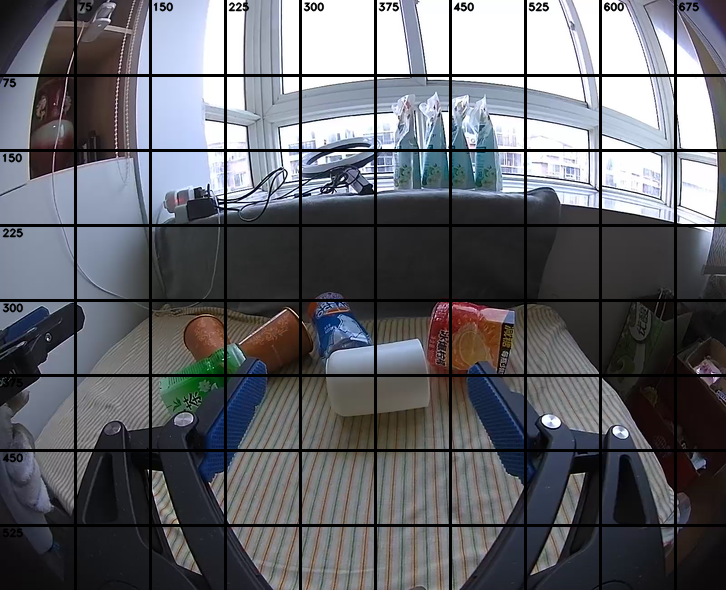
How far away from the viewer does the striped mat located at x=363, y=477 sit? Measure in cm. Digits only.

20.7

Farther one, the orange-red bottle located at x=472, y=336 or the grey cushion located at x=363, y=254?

grey cushion

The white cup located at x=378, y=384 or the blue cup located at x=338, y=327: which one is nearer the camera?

white cup

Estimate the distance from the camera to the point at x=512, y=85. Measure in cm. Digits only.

89.5

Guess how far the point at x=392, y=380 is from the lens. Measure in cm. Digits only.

25.1

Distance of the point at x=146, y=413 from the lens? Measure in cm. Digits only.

26.2

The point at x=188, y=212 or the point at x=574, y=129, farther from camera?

point at x=574, y=129

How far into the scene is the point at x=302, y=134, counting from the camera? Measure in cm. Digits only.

113.7

